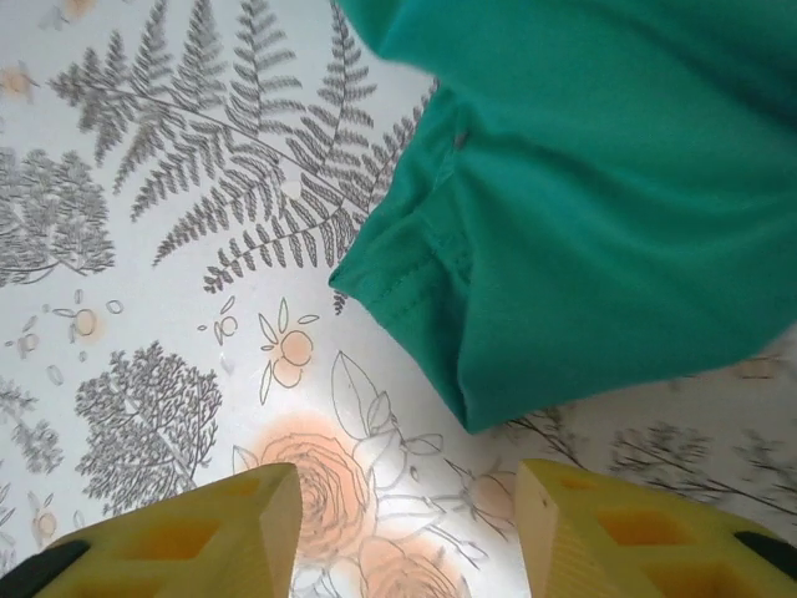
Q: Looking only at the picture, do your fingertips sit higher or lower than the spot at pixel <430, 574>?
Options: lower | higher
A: higher
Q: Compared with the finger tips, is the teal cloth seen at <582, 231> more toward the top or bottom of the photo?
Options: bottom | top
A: top
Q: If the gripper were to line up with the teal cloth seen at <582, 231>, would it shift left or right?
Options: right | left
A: right
